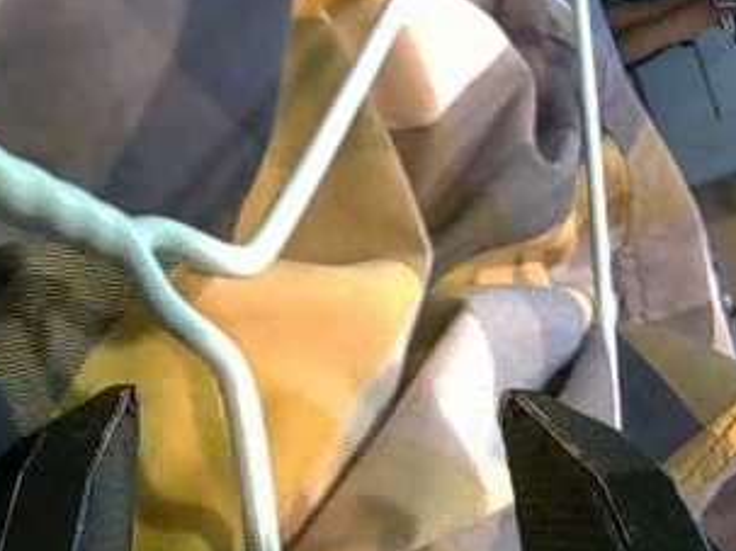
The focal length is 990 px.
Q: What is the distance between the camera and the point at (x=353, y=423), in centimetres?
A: 12.9
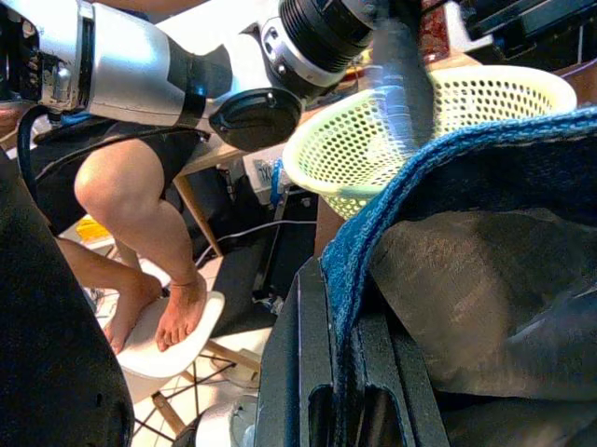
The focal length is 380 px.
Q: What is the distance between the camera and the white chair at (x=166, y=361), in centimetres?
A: 89.6
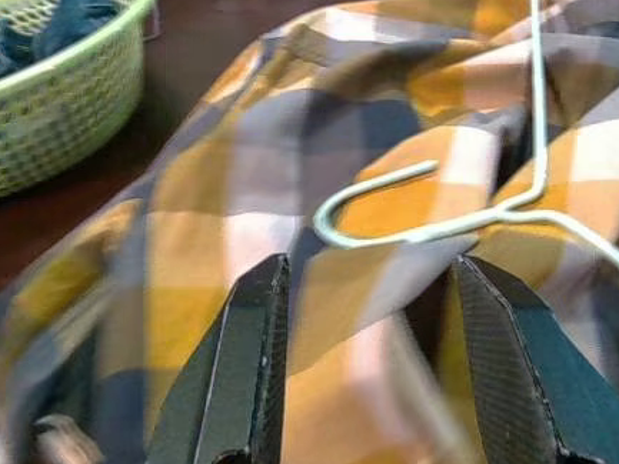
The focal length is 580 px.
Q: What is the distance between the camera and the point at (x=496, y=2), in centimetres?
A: 29.0
